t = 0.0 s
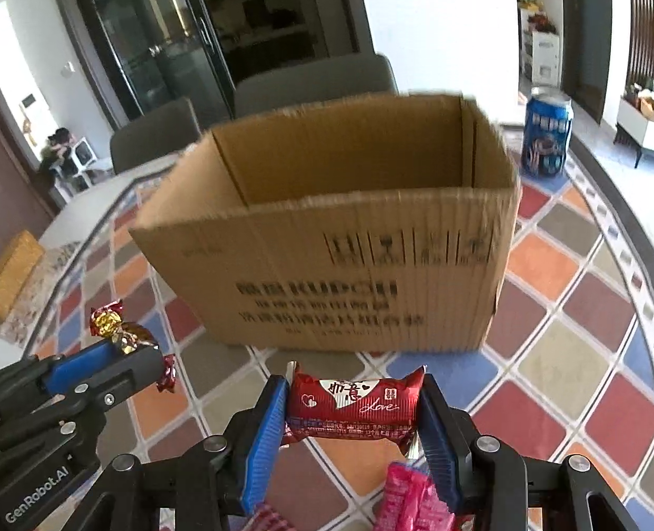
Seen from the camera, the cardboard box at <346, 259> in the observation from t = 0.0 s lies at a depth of 16.7 cm.
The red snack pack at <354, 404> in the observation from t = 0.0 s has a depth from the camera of 9.6 cm.
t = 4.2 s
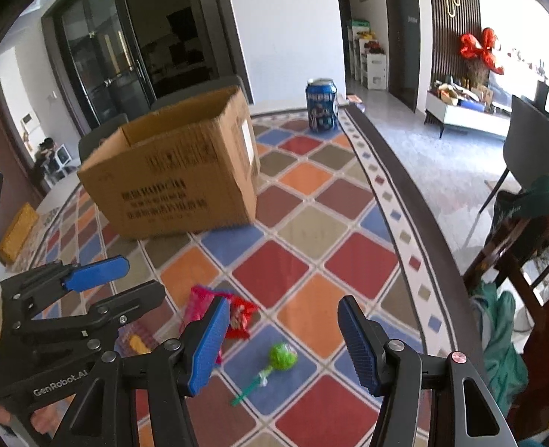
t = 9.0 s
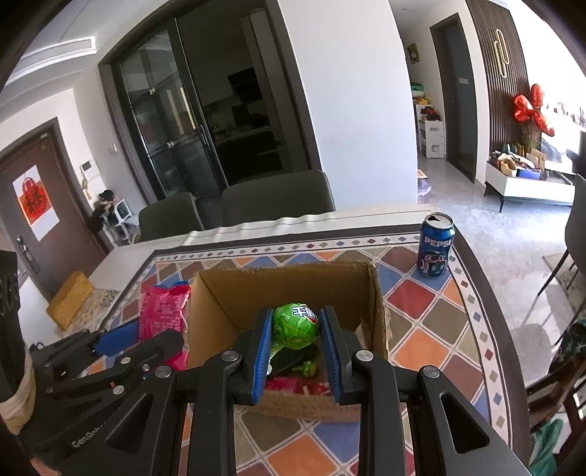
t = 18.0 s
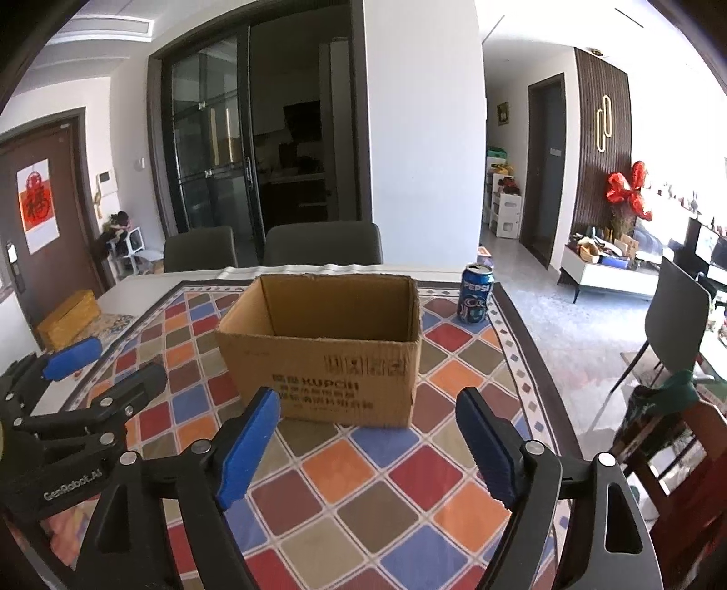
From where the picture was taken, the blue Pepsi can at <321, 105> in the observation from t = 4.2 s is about 40.1 cm away.
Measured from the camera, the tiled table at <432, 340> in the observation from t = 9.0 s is 27.6 cm away.
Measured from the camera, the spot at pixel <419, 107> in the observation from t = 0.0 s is 22.8 cm away.
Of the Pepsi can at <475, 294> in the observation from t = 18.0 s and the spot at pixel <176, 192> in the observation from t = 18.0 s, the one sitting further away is the spot at pixel <176, 192> in the observation from t = 18.0 s.
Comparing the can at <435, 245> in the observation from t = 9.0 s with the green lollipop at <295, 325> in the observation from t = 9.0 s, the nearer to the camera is the green lollipop.
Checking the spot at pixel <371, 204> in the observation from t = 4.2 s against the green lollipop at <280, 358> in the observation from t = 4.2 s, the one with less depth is the green lollipop at <280, 358> in the observation from t = 4.2 s.
